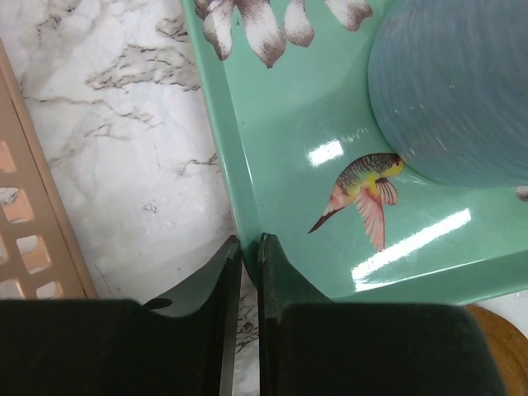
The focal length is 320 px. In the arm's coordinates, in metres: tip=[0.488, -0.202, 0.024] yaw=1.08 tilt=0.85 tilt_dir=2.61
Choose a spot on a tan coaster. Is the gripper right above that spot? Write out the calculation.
Tan coaster: pixel (508, 342)
Where the gripper would land: (251, 239)
Error right in the image ~ 0.128 m
Error up in the image ~ -0.052 m
Image right, in the arm's axes = (cos(yaw), sin(yaw)) = (cos(1.08), sin(1.08)) = (0.471, 0.882)
Image up, in the arm's axes = (-sin(yaw), cos(yaw)) = (-0.882, 0.471)
Move = error right * image right + error up * image up = 0.128 * (0.471, 0.882) + (-0.052) * (-0.882, 0.471) = (0.106, 0.088) m
New position = tip + move = (0.488, -0.202) + (0.106, 0.088) = (0.594, -0.114) m
Distance to move = sqrt(0.106**2 + 0.088**2) = 0.138 m
Lined up (within 0.02 m)? 0.138 >= 0.02, so no
